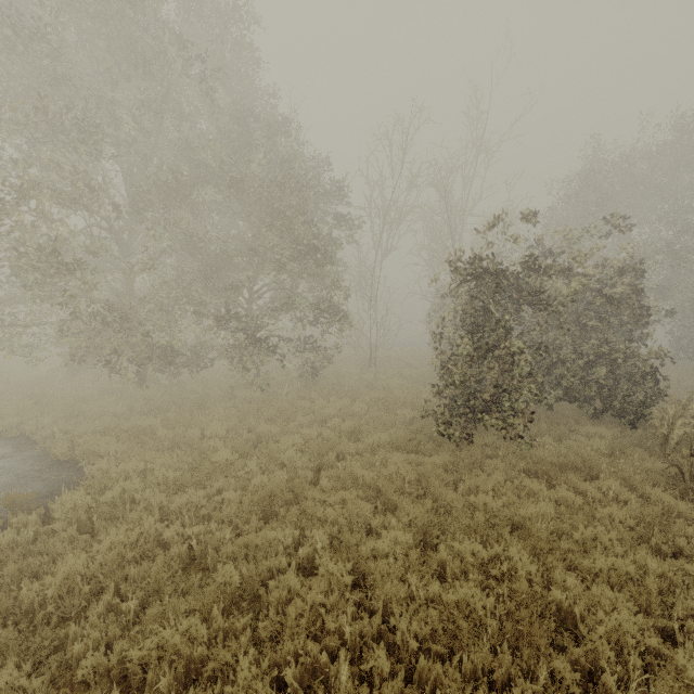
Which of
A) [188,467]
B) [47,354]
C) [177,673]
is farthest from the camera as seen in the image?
[47,354]

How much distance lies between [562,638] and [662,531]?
2.97m

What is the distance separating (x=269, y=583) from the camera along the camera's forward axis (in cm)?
467

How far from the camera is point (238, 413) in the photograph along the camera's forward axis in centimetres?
1168

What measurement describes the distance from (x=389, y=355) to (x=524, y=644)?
2120cm

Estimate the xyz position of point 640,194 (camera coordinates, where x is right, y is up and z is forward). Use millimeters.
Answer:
(16880, 8768, 19969)

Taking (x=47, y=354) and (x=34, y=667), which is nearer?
(x=34, y=667)

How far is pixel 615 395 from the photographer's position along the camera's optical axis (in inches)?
428

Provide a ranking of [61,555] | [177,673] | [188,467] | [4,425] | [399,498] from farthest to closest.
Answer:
[4,425] → [188,467] → [399,498] → [61,555] → [177,673]

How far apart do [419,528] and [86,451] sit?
859 cm

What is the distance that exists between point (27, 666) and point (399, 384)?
14034mm

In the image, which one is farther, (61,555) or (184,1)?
(184,1)

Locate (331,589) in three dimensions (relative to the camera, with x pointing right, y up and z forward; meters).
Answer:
(-0.21, -3.18, 4.55)

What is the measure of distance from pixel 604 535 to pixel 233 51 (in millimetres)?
20544

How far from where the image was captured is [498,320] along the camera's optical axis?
713 cm

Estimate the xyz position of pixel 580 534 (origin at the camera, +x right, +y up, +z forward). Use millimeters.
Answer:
(3620, -2897, 5375)

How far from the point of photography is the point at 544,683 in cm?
349

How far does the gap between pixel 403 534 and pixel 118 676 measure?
3.81 metres

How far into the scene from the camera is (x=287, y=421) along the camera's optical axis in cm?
1101

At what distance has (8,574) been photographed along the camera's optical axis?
4.54 meters

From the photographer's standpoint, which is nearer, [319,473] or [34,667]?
[34,667]

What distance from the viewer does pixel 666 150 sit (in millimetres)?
18734

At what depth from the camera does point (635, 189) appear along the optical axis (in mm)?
18656
